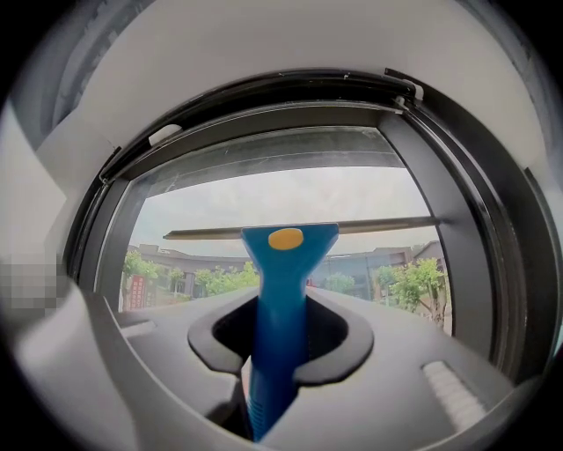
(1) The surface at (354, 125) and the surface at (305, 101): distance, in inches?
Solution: around 5.4 in
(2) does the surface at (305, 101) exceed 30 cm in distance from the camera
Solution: nope
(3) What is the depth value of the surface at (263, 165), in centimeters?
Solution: around 20.8 cm
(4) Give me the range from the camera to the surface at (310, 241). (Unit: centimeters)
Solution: around 10.5 cm
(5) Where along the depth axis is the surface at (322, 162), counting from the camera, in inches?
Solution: around 7.5 in
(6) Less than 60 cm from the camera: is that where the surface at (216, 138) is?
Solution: yep
